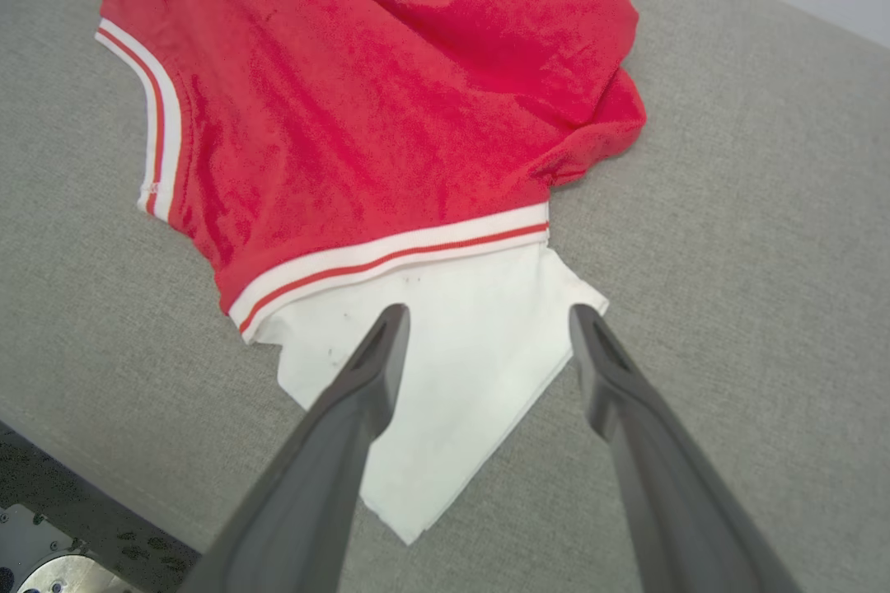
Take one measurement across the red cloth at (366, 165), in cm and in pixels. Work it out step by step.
True size ≈ 23.3 cm
Edge pixels: (147, 165), (591, 165)
Size in pixels = 591 - 147 = 444 px
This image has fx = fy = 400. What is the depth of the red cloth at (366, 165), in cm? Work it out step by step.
Depth = focal length * true size / size in pixels = 400 * 23.3 / 444 = 21.0 cm
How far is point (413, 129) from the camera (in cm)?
21.0
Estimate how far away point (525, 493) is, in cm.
17.3
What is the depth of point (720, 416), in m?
0.184
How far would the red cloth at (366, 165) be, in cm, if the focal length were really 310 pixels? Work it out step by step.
Depth = focal length * true size / size in pixels = 310 * 23.3 / 444 = 16.3 cm
